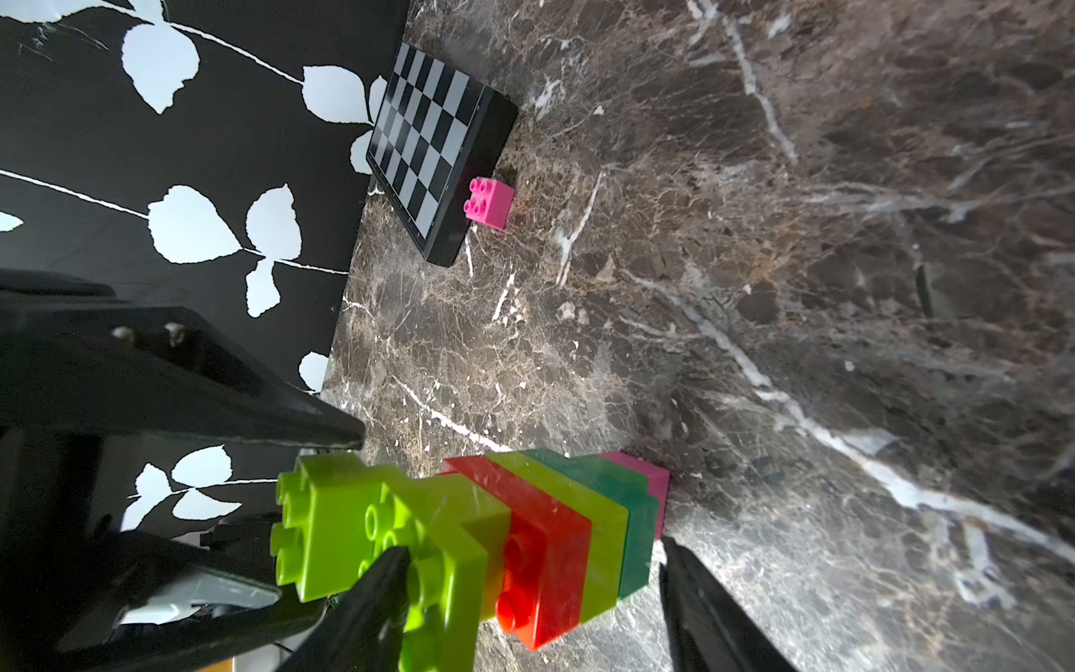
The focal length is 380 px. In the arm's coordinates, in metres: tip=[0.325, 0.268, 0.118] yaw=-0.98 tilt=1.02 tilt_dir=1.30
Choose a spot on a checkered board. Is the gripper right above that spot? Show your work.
Checkered board: at (445, 120)
Spot straight below the gripper: (557, 554)
Offset right in the picture ≈ -0.190 m
Offset up in the picture ≈ 0.293 m
Picture right, in the arm's axes = (cos(yaw), sin(yaw)) = (cos(-0.98), sin(-0.98)) = (0.557, -0.830)
Picture up, in the arm's axes = (-sin(yaw), cos(yaw)) = (0.830, 0.557)
Move = offset right * picture right + offset up * picture up = -0.190 * (0.557, -0.830) + 0.293 * (0.830, 0.557) = (0.137, 0.321) m
New position = tip + move = (0.325, 0.268) + (0.137, 0.321) = (0.462, 0.589) m
Length of the move = sqrt(0.137^2 + 0.321^2) = 0.349 m
Lined up (within 0.02 m)? 0.349 >= 0.02, so no
